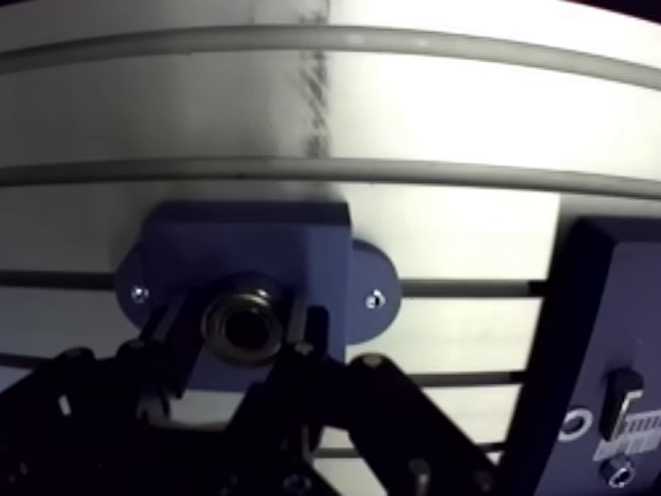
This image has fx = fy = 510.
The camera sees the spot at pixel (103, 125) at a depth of 18 centimeters.
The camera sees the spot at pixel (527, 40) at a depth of 17 centimeters.
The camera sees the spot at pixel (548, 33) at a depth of 17 centimeters.
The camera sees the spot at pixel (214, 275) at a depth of 18 centimeters.
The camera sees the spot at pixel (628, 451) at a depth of 25 centimeters.
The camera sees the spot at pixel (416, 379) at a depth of 24 centimeters.
